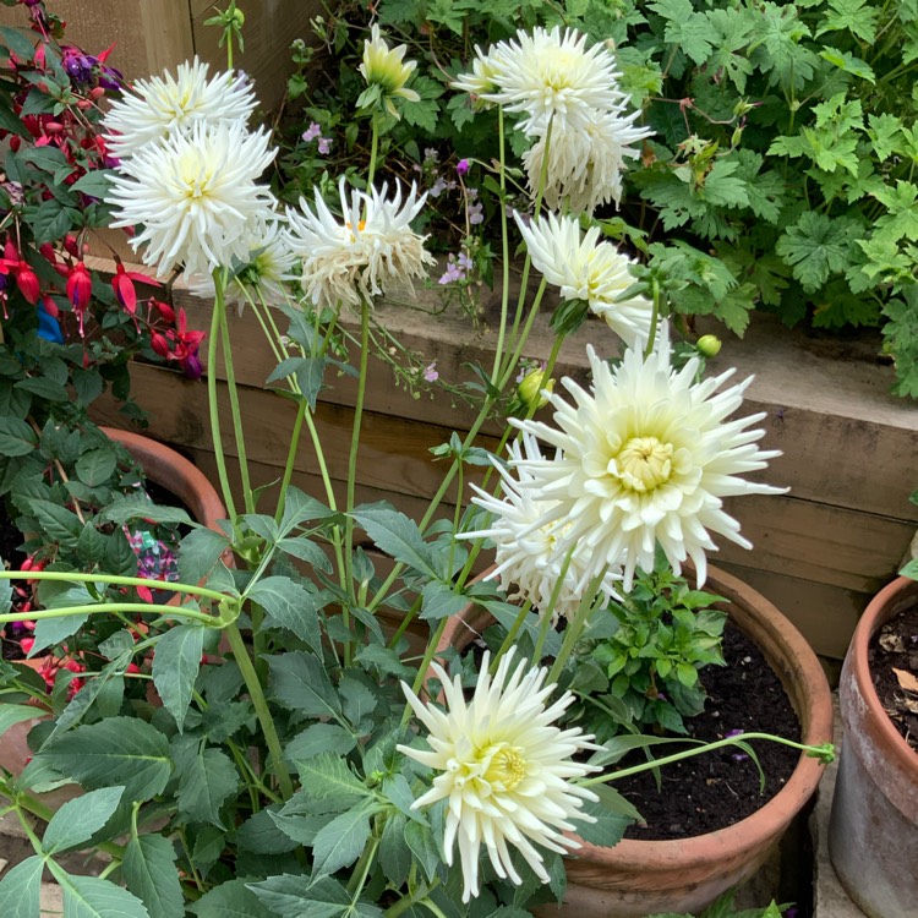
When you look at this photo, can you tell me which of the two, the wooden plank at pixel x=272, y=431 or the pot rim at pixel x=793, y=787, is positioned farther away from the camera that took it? The wooden plank sits farther back.
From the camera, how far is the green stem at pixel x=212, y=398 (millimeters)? Maybe 1023 millimeters.
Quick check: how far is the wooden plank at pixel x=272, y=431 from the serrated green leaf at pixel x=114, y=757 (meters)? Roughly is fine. About 0.57 meters apart.
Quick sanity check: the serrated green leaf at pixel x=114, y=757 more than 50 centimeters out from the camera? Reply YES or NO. YES
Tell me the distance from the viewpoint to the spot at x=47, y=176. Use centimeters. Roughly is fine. Roughly 117 centimeters.
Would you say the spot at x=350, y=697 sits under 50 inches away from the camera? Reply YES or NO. YES
